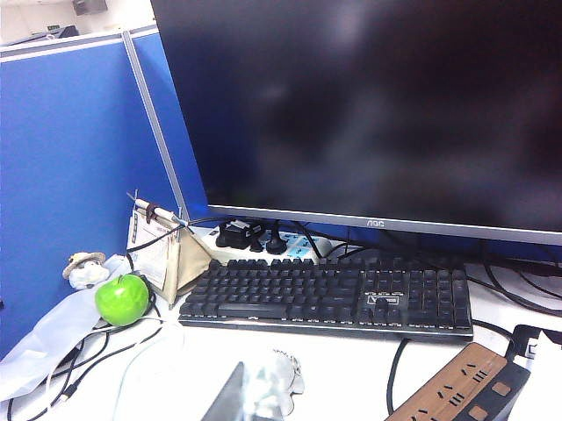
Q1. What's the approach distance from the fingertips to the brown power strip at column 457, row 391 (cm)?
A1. 19.7 cm

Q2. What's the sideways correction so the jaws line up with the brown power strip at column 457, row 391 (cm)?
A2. right 18.2 cm

